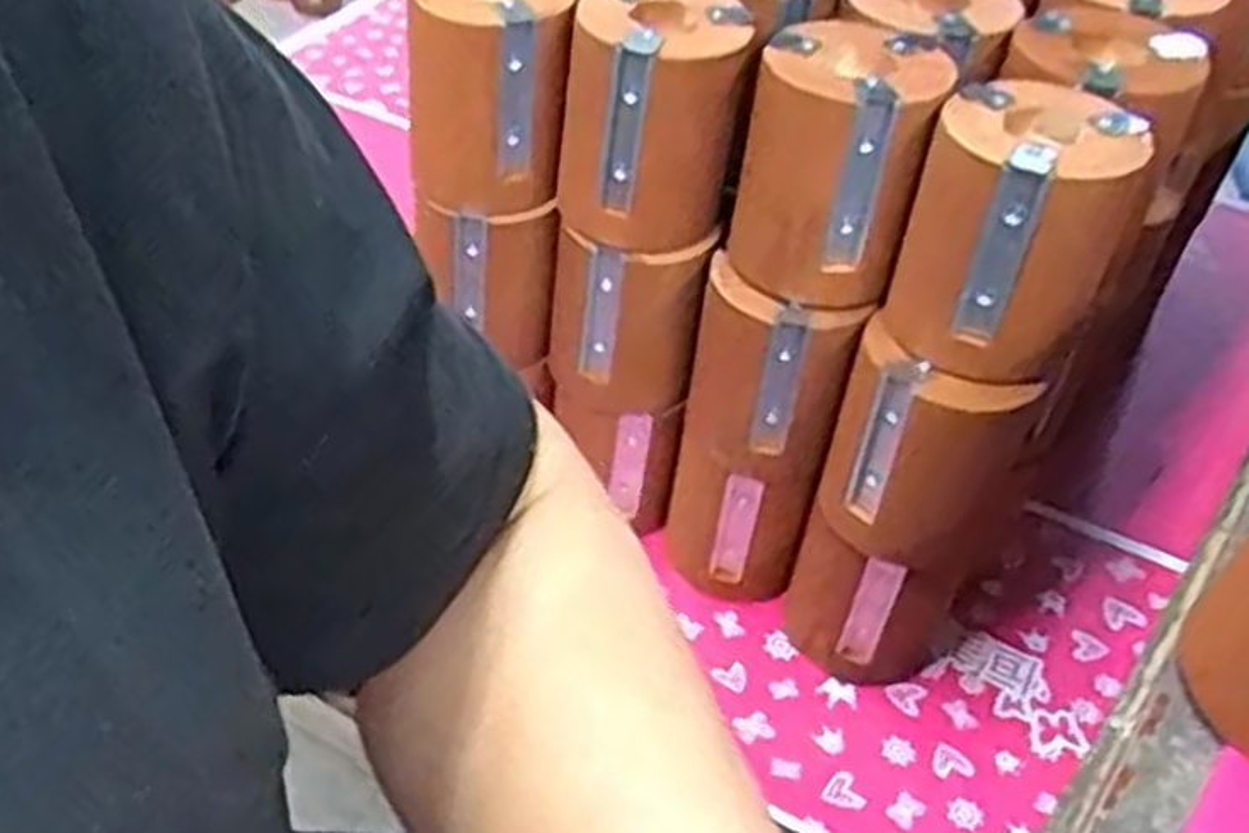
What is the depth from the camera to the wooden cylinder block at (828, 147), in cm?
57.3
